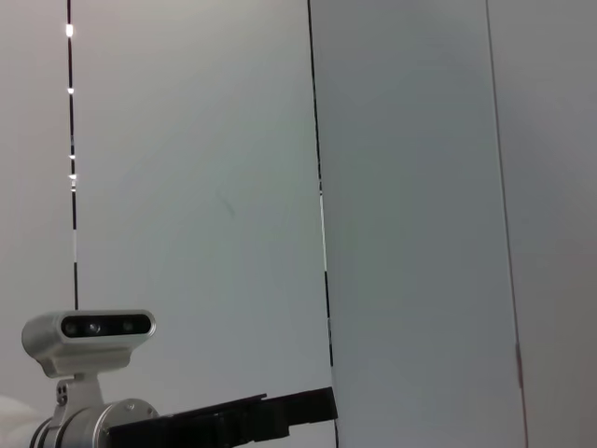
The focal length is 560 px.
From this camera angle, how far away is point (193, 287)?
0.887 metres

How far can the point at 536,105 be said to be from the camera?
606 mm

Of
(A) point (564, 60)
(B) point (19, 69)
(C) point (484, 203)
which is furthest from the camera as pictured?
(B) point (19, 69)

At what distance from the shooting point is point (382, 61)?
842 millimetres

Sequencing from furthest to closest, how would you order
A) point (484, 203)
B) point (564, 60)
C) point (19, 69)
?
point (19, 69) > point (484, 203) > point (564, 60)

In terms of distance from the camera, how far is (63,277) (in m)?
0.808

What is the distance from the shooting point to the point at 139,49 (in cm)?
88.3

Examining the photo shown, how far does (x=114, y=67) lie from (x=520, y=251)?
0.637 m

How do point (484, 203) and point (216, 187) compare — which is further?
point (216, 187)

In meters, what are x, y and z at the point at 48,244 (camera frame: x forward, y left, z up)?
(0.802, 0.361, -0.026)

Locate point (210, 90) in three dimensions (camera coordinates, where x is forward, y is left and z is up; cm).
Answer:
(92.8, 15.5, 22.2)

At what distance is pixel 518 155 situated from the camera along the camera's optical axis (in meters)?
0.629

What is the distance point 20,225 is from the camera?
789 millimetres

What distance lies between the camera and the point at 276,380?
935mm

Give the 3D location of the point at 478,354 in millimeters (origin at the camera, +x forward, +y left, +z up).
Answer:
(686, -209, -156)

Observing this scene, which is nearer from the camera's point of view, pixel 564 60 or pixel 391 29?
pixel 564 60

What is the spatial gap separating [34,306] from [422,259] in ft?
1.767

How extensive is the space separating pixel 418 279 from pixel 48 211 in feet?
1.731

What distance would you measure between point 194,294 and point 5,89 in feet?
1.303

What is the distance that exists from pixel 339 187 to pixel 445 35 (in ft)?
1.035

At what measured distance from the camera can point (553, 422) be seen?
0.595 m

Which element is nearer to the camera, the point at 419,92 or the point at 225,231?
the point at 419,92

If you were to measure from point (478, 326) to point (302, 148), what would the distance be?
460 mm
